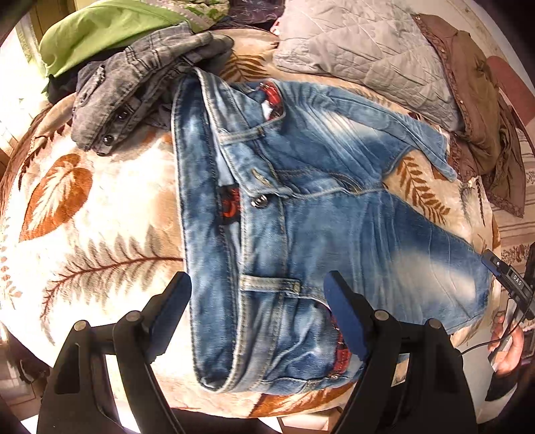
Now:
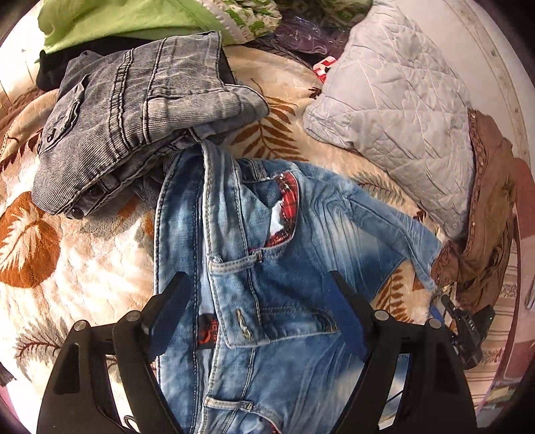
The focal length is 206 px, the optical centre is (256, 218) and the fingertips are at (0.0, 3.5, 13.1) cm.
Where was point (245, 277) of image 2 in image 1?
[252, 146]
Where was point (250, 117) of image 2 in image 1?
[221, 45]
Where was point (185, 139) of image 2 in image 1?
[183, 64]
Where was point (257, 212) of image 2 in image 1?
[249, 105]
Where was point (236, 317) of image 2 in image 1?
[252, 174]
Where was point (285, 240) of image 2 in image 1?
[278, 117]
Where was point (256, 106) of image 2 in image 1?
[223, 39]
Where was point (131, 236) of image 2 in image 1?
[154, 148]
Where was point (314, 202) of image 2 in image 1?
[297, 101]
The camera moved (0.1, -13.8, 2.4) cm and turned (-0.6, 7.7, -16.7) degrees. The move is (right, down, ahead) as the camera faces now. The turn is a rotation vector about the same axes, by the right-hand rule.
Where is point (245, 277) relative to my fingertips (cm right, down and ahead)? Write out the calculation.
Same point in image 1: (252, 146)
Lens distortion: small
Corrected for the turn = (252, 146) rotated by (0.6, -7.7, 16.7) degrees = (246, 141)
Shift in y = 141 - 277 = -136 px
Pixels from centre = 141 - 218 = -77 px
Depth = (focal length · move down - pixels from centre · move ahead) / shift = (206 · (-13.8) - (-77) · 2.4) / (-136) = (-2842.8 - (-184.8)) / (-136) = -2658 / (-136) = 19.5 cm
Right of the camera ≈ -1.1 cm
Down from the camera ≈ 5.8 cm
From the fingertips = (right, down, depth) - fingertips = (-1.1, 5.8, 19.5) - (0.0, 3.5, 13.1) = (-1.1, 2.3, 6.4) cm
Would closing now pinch that exact spot? no
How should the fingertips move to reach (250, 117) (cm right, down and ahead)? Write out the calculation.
Same point in image 1: (221, 45)
Lens distortion: too large to triangulate
Depth ≈ 15.7 cm
Right of the camera ≈ -0.5 cm
Down from the camera ≈ -8.4 cm
From the fingertips = (right, down, depth) - fingertips = (-0.5, -8.4, 15.7) - (0.0, 3.5, 13.1) = (-0.5, -11.9, 2.6) cm
Would closing now pinch that exact spot? no
